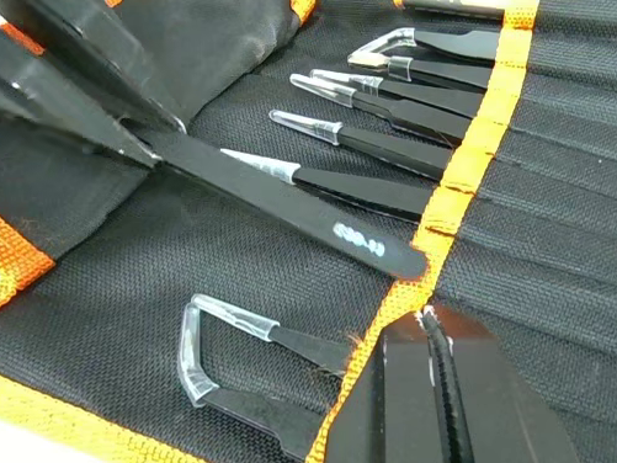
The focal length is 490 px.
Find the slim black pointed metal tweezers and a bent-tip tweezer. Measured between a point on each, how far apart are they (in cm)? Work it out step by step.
Slim black pointed metal tweezers: at (458, 76), depth ≈ 15.1 cm
Bent-tip tweezer: at (445, 128), depth ≈ 14.0 cm
Gap across the image ≈ 2.1 cm
Depth gap = 15.1 − 14.0 = 1.1 cm
Straight-line distance = √(gap across the image² + depth gap²) = √(2.1² + 1.1²) = 2.4 cm
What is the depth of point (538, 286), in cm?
10.9
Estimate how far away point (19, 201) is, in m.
0.128
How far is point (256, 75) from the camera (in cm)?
16.3
